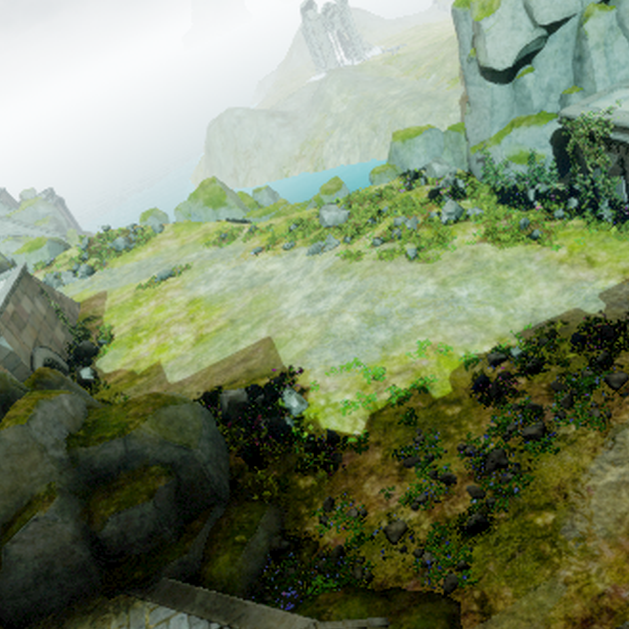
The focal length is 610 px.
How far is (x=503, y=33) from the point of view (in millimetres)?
27480

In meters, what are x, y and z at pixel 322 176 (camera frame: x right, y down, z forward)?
(1.10, -15.84, 72.05)

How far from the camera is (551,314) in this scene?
69.9ft

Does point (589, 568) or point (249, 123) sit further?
point (249, 123)

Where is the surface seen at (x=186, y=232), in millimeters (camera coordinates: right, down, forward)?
(-8975, -5733, 44302)

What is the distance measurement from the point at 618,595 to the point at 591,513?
2282 mm

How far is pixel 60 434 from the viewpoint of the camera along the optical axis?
17420 millimetres

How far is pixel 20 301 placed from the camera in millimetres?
30399

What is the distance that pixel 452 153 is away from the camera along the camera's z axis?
3494 centimetres

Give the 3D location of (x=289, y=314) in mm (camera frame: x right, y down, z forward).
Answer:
(-1007, 60, 26668)

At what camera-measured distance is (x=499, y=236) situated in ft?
82.5

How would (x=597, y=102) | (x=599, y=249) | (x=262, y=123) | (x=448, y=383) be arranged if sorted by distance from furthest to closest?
(x=262, y=123) → (x=597, y=102) → (x=599, y=249) → (x=448, y=383)

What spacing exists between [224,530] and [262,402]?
4733 millimetres

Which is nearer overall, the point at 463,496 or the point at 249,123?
the point at 463,496

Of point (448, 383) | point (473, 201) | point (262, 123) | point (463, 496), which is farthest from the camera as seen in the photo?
point (262, 123)

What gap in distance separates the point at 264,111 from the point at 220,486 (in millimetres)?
69742

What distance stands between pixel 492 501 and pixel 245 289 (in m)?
18.7

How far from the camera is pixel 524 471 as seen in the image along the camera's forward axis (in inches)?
622

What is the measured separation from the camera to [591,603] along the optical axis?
12.2 m

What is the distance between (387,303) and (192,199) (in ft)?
83.0

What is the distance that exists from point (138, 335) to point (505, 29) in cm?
2263

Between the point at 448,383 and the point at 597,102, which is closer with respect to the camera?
the point at 448,383

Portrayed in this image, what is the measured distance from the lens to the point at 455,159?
114 feet
